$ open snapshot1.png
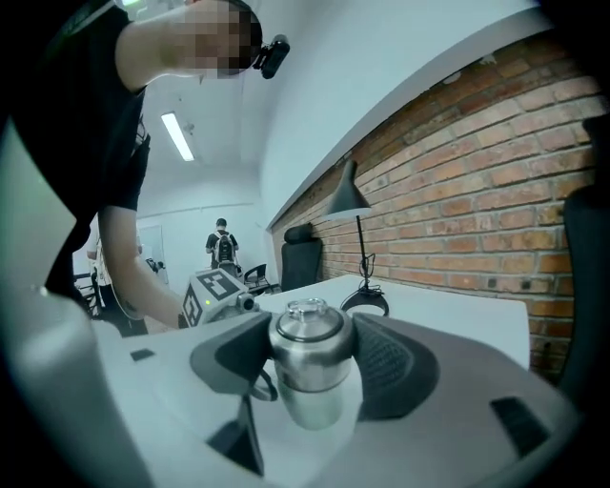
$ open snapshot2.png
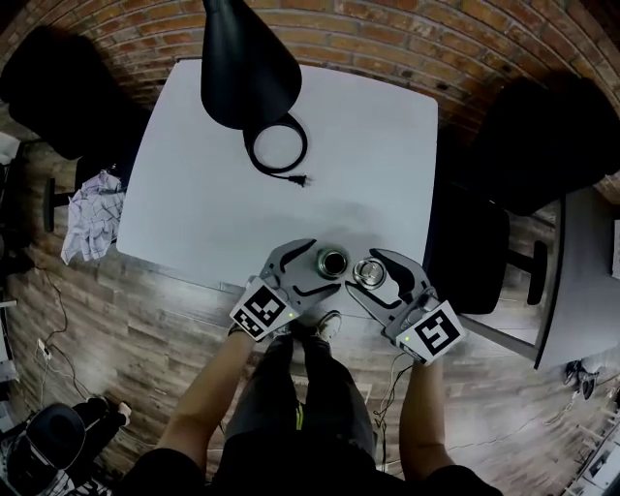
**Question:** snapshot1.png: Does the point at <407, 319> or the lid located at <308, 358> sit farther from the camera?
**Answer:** the point at <407, 319>

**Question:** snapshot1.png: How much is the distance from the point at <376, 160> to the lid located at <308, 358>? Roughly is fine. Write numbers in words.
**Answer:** twenty-nine inches

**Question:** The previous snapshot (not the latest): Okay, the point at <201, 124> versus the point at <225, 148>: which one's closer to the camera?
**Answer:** the point at <201, 124>

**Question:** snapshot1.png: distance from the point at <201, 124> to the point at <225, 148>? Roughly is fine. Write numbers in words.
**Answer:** thirty-four inches

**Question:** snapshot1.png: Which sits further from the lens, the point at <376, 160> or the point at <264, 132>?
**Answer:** the point at <264, 132>

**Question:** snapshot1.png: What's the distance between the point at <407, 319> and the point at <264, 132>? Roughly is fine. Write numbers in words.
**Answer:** one hundred thirty-two inches

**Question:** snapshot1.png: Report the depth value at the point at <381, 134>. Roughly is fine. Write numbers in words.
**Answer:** twenty inches

